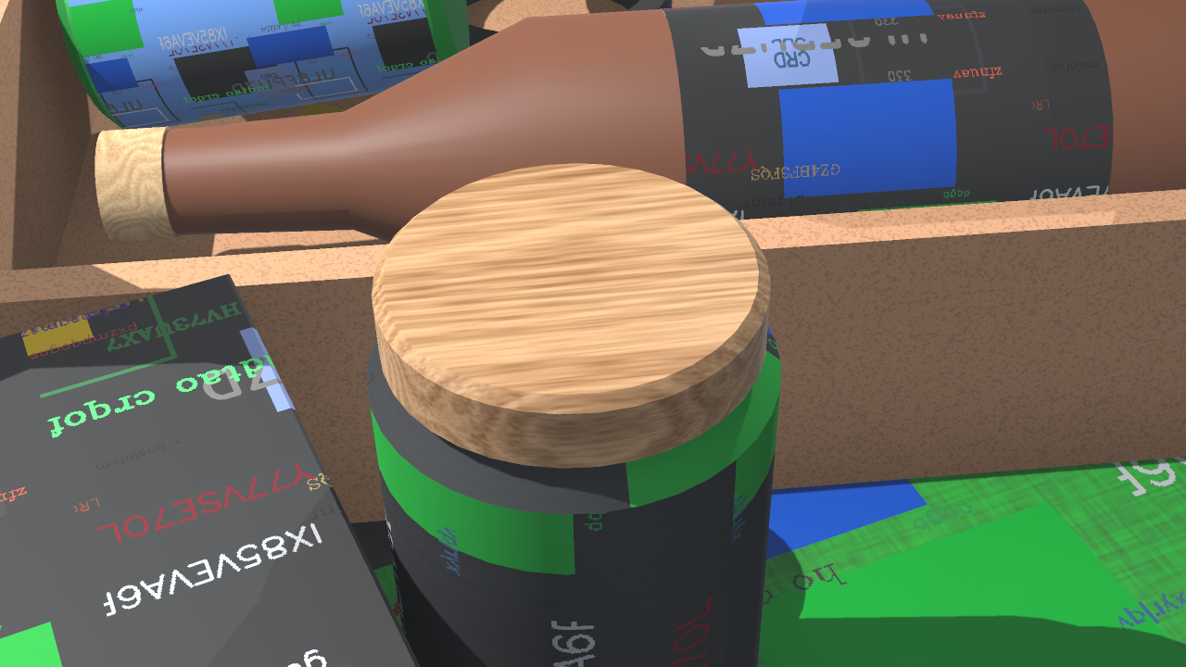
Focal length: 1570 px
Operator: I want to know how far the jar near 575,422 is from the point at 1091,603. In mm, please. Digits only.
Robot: 183
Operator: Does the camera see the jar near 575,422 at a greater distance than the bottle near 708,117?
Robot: No.
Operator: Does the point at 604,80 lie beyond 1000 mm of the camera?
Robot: No.
